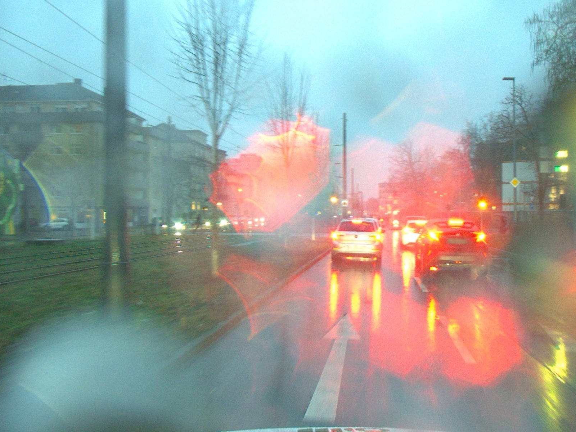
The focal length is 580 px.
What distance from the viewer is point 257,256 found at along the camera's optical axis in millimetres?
21179

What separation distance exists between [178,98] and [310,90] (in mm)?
10892

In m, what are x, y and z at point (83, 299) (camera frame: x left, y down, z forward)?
(3.45, 1.35, 9.99)

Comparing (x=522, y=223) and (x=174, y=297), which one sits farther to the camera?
(x=522, y=223)

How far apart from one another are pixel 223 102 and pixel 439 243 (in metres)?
6.79

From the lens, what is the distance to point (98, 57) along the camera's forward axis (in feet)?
25.1

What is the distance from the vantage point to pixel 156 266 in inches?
647

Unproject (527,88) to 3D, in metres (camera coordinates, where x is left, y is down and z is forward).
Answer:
(-9.41, -4.80, 22.46)

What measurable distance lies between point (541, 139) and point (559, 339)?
17543 mm

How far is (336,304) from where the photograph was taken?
1876cm

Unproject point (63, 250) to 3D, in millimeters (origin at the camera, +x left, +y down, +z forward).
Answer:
(9445, 1371, 24990)

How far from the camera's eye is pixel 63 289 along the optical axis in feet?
37.3

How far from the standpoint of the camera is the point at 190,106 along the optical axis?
13.2 meters

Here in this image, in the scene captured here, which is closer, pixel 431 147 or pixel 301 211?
pixel 431 147

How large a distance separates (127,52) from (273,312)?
14.2 ft

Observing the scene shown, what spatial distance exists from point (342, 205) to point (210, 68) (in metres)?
37.8

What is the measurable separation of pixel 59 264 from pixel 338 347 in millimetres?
12923

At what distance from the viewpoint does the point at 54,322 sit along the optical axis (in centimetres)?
767

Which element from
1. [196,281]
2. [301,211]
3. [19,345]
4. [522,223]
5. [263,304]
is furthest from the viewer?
[301,211]

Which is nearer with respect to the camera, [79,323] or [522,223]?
[79,323]

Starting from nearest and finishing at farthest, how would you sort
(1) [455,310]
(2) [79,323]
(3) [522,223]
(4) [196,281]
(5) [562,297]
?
(5) [562,297] → (2) [79,323] → (4) [196,281] → (1) [455,310] → (3) [522,223]

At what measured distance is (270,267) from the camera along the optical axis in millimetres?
15877

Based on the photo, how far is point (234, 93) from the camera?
12.8 m
